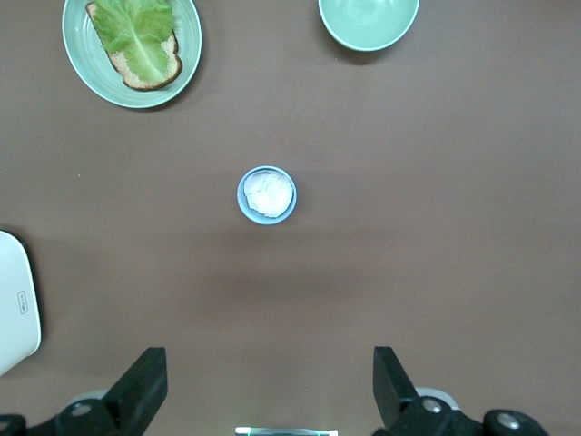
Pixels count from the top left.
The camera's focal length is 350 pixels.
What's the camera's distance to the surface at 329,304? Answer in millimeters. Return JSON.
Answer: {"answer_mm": 610}
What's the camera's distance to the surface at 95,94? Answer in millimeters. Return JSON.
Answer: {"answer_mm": 541}
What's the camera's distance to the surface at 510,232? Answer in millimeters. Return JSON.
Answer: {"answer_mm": 580}
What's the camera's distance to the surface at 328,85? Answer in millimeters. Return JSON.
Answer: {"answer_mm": 535}
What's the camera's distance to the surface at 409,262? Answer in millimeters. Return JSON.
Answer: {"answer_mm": 592}
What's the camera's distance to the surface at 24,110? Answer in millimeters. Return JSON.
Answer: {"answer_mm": 547}
